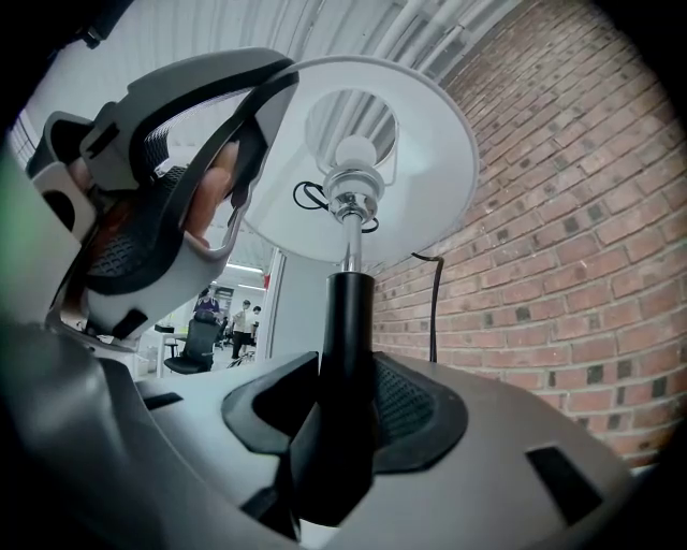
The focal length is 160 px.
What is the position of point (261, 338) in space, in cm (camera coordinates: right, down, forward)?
(-40.2, 31.2, 69.6)

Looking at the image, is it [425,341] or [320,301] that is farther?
[320,301]

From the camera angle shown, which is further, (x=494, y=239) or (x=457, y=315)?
(x=457, y=315)

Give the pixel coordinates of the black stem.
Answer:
(346, 322)

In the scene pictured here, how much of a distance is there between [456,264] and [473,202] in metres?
0.240

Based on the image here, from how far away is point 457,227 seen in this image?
0.529 metres

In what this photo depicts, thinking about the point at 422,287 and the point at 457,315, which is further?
the point at 422,287

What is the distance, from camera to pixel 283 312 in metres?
0.773

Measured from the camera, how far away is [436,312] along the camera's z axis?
1.859 ft

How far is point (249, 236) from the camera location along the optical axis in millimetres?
3228

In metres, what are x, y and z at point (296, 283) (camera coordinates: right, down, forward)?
(-0.258, 0.049, 0.841)

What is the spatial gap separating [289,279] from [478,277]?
82.5cm

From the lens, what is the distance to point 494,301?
0.373 meters

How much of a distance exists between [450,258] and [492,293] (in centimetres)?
20.7

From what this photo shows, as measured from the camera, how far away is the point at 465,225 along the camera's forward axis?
50.0cm

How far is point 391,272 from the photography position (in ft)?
2.900

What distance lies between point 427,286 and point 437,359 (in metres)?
0.290

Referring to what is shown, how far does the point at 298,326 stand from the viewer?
785mm
